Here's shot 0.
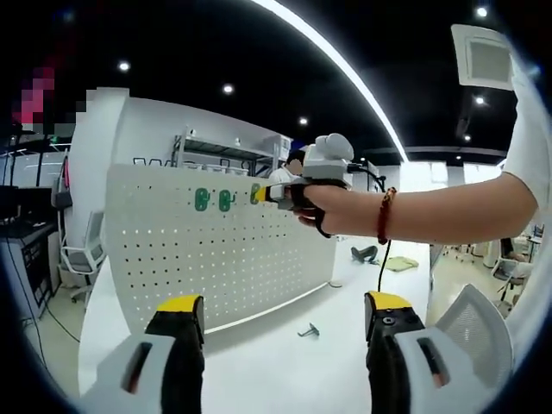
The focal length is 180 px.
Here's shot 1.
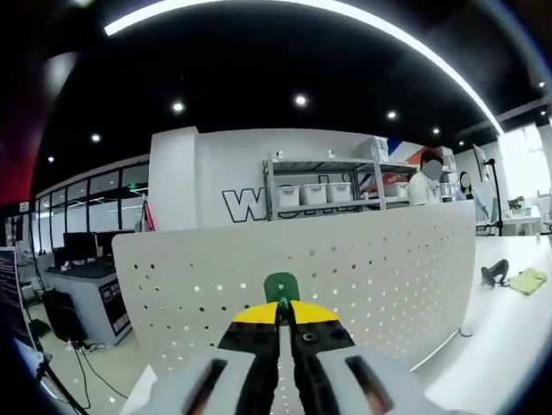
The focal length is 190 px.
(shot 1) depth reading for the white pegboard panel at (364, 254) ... 21.0 cm.
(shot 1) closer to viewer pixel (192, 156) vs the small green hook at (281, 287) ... The small green hook at (281, 287).
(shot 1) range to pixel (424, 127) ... 311.9 cm.
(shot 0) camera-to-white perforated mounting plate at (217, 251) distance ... 36.2 cm.
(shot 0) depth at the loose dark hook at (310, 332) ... 38.4 cm.
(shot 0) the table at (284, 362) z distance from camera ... 27.5 cm.
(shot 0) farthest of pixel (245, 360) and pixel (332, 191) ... Pixel (245, 360).
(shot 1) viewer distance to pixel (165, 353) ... 16.2 cm.
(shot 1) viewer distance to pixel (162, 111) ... 233.7 cm.
